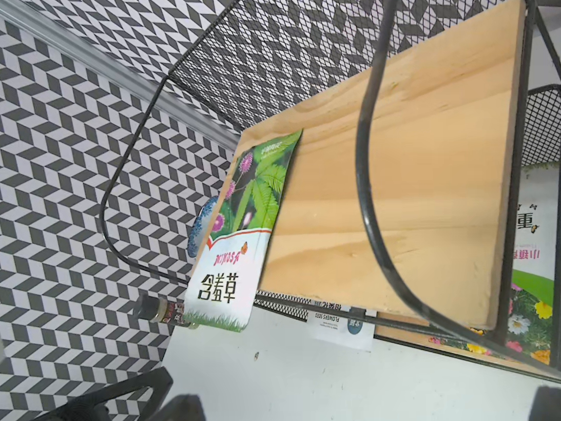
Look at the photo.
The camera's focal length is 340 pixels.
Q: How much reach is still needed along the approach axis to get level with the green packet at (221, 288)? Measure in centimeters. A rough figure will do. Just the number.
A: 13
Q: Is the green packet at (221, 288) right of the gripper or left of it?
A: left
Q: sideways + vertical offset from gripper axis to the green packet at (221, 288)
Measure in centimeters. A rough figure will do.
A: left by 8, down by 8
